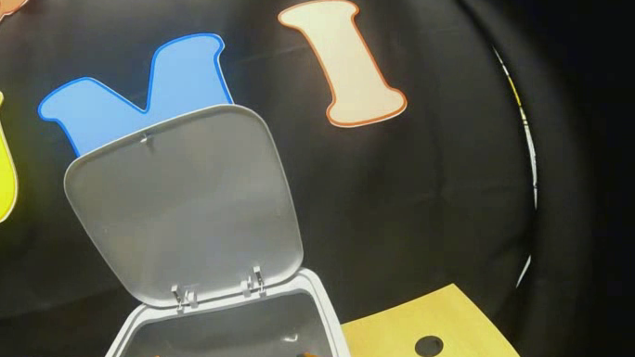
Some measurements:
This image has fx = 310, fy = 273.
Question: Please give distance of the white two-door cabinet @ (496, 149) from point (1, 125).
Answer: This image doesn't seem to have a white two-door cabinet in it.

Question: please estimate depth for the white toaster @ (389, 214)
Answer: This photo doesn't show any white toaster.

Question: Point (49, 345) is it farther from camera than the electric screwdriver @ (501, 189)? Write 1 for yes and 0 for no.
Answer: I can't tell, because I don't see any electric screwdriver.

